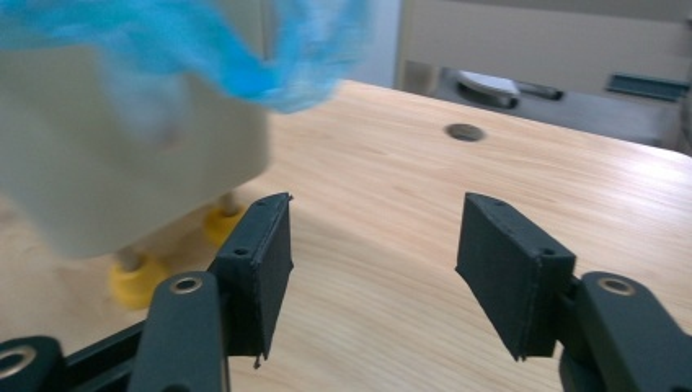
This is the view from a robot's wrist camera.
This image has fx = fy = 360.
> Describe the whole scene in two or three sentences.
Two black gripper fingers reach over a light wood-grain tabletop that has a round hole fitting near its far edge. On the left is a pale, boxy object with yellow feet, and a blurry, see-through blue material hangs across the top left. Behind the table is a grey area with a few blurry items.
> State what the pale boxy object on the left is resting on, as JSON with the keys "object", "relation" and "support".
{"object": "pale boxy object", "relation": "on", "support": "wooden tabletop"}
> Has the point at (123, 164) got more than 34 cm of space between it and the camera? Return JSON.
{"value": false}
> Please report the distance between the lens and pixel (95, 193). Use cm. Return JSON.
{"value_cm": 17.1}
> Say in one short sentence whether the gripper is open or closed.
The gripper is open, with a wide gap between its fingers.
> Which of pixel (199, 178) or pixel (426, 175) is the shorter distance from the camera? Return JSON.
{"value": "pixel (199, 178)"}
